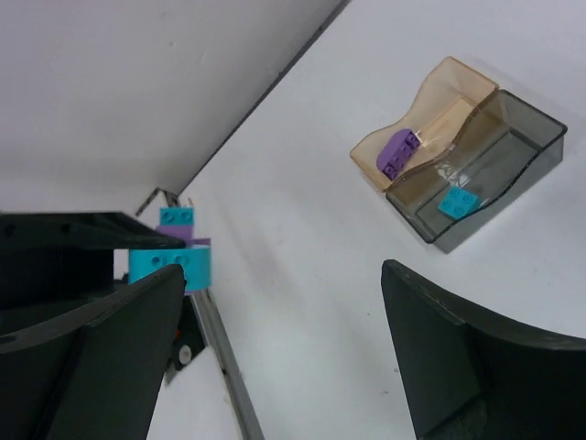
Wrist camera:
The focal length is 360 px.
**In this shot, which object is farther from the gripper's fingertips, the amber box @ (441, 90) or the teal brick @ (458, 204)?**
amber box

**For the gripper to line itself up with the purple brick @ (400, 152), does it need to move left or right?**
right

**How do I get the grey box @ (515, 146) to the location of the teal brick @ (458, 204)? Answer in camera directions: left/right, up/down, forward/back. [centimetres]**
6.4 to the left, 6.5 down, 0.0 back

